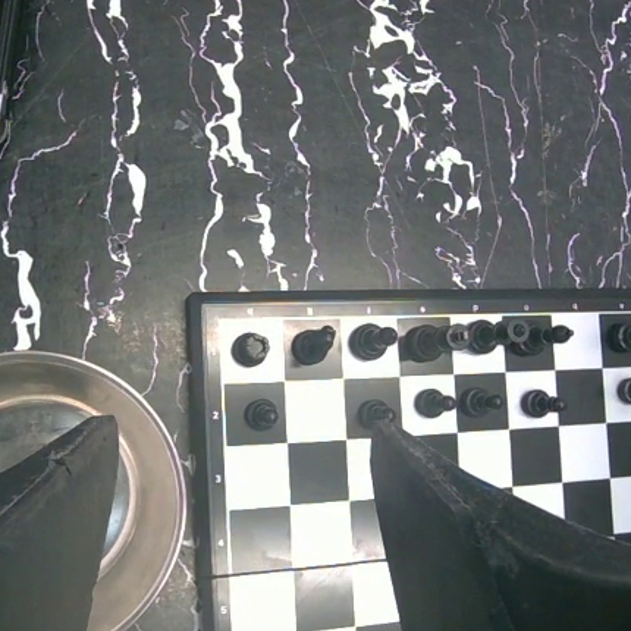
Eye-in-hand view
If you faced the camera, which of your ears, left or right, would be farther from the steel bowl located at x=5, y=402?
Answer: left
Measuring sideways from the black pawn located at x=433, y=402, which edge of the frame, left or right, could a ruler reach only in the longest distance?
Answer: left
